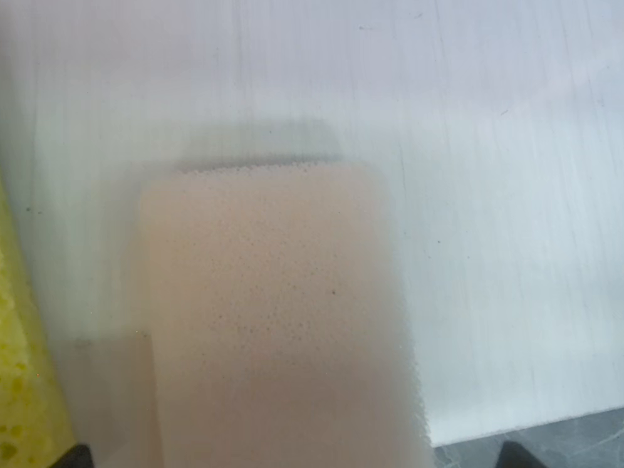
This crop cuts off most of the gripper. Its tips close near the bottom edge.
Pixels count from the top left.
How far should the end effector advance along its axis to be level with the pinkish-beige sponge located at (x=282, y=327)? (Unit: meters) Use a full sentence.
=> Moving straight along its axis, the tool tip reaches the level of the pinkish-beige sponge located at (x=282, y=327) after 0.025 meters.
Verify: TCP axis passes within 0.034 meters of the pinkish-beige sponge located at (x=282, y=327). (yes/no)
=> yes
